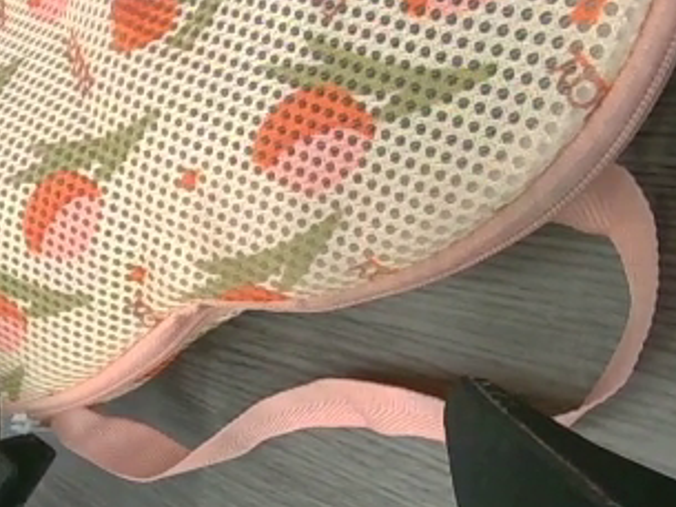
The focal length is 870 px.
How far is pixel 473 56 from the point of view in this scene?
6.32 inches

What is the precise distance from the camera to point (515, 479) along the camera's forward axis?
0.118 meters

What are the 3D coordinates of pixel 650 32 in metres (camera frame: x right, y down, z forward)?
(0.049, -0.035, 0.145)

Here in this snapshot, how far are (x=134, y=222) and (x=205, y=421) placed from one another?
0.358ft

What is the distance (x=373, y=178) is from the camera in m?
0.174

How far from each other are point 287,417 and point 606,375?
100 mm

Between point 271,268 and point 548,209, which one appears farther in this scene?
point 271,268

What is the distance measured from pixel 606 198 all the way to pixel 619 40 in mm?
47

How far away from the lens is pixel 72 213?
21.8cm

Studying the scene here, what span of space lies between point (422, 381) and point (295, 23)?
0.101 m

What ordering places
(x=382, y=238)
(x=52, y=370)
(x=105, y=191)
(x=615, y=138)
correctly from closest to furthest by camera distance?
1. (x=615, y=138)
2. (x=382, y=238)
3. (x=105, y=191)
4. (x=52, y=370)

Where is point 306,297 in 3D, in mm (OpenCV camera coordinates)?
(-7, 10, 196)

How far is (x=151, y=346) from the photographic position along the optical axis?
22.6cm

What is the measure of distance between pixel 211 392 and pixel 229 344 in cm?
2.1

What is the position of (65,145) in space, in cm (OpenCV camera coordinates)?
(-7.1, -2.8, 21.9)

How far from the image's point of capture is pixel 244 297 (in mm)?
204

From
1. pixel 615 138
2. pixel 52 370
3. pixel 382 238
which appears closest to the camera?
pixel 615 138

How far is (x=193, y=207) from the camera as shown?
0.201 meters

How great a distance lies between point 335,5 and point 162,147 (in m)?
0.054

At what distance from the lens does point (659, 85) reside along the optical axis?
0.151m

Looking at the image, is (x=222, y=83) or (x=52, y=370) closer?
(x=222, y=83)

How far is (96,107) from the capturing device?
0.215m

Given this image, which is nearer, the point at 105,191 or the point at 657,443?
the point at 657,443
